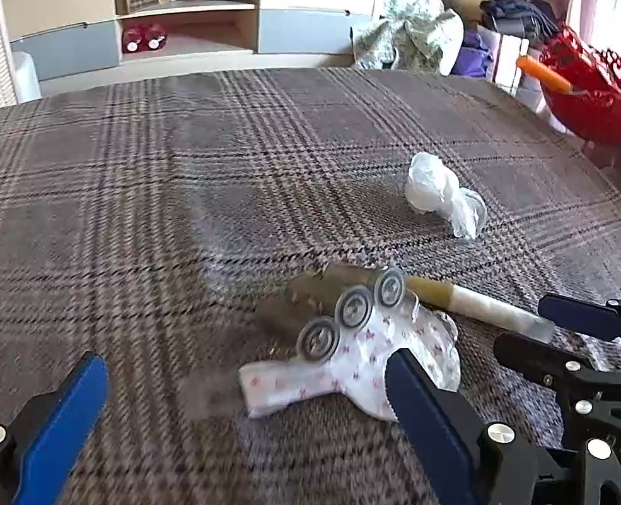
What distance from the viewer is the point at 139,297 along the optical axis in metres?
0.177

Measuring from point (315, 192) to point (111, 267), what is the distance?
0.135 metres

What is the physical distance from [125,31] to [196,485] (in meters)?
1.498

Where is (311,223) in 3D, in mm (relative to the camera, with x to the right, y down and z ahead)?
(0, -17, 231)

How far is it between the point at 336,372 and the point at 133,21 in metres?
1.487

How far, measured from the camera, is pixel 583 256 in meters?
0.254

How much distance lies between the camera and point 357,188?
0.261 m

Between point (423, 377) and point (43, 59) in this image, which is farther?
point (43, 59)

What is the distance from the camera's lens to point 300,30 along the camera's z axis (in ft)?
4.168

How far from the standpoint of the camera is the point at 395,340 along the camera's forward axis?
17.4 cm

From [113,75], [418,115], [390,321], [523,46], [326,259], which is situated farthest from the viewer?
[523,46]

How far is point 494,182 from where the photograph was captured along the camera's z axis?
30.0 centimetres

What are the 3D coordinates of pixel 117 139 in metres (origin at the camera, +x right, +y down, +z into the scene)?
(-0.149, -0.090, 0.269)

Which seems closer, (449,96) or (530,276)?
(530,276)

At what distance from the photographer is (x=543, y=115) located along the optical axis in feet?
1.480

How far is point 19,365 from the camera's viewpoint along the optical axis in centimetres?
13.7

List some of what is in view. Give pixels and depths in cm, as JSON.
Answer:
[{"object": "flowered plastic wrapper", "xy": [350, 371], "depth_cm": 16.1}]

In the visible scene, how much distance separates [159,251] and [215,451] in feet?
0.364
